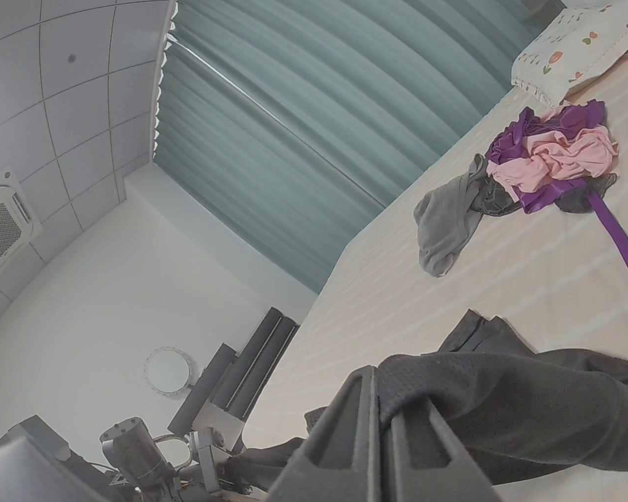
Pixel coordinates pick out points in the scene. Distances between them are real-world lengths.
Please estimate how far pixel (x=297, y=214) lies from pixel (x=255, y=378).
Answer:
~1.71 metres
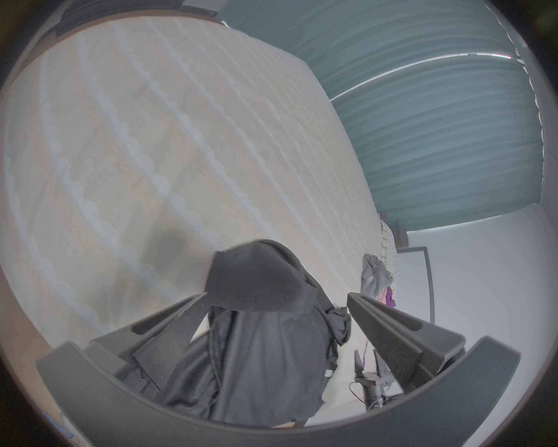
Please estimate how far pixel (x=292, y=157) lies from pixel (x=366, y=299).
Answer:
~0.32 metres
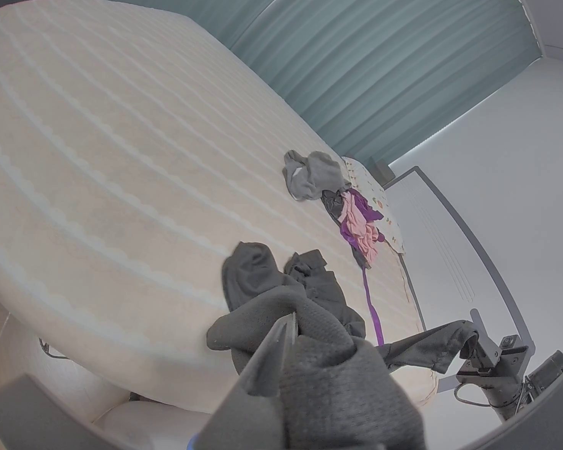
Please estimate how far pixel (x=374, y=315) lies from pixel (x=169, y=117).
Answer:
~0.71 metres
